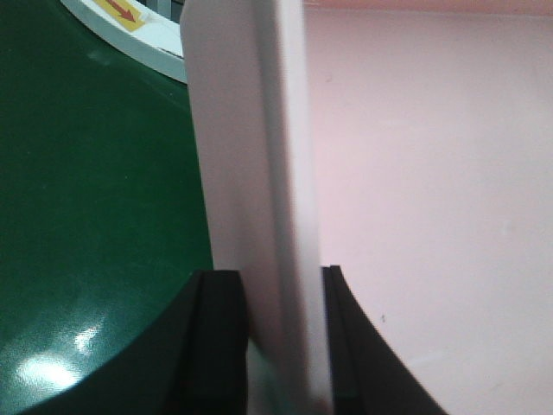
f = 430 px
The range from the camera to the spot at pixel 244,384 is 8 cm.
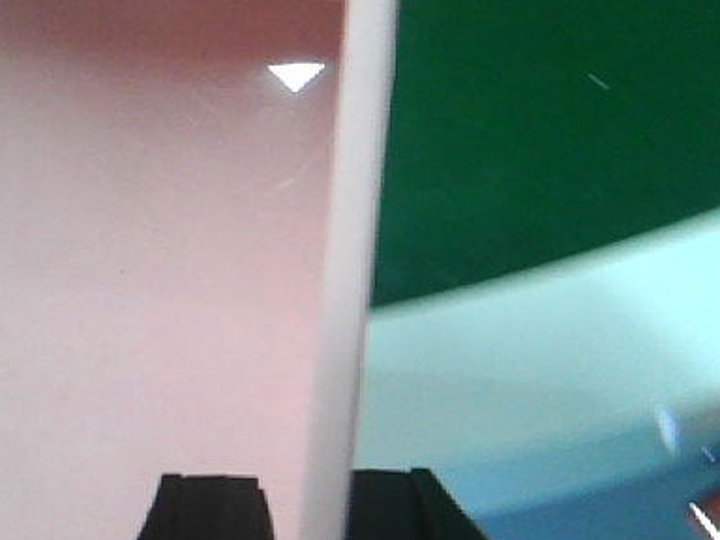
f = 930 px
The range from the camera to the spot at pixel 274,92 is 20 cm.
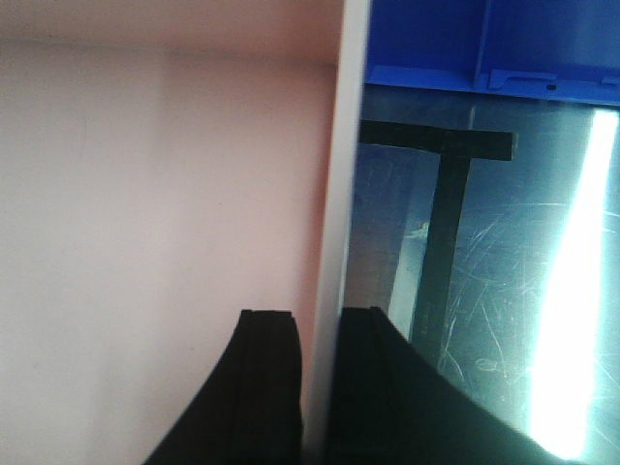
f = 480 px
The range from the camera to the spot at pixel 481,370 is 25 cm.
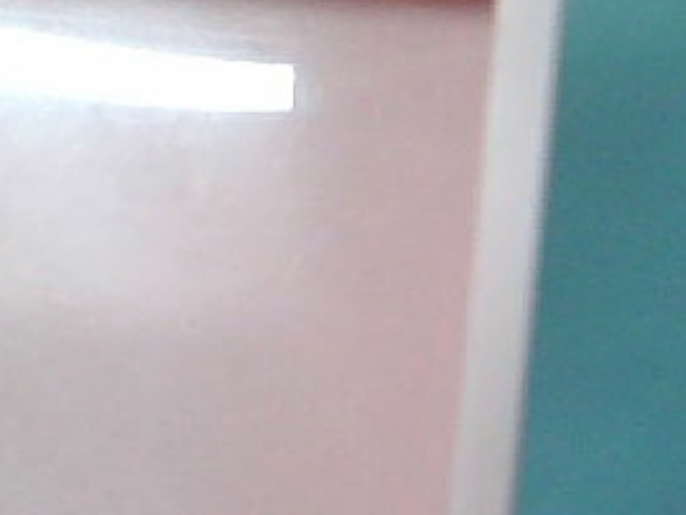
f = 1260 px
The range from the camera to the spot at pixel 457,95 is 19 cm.
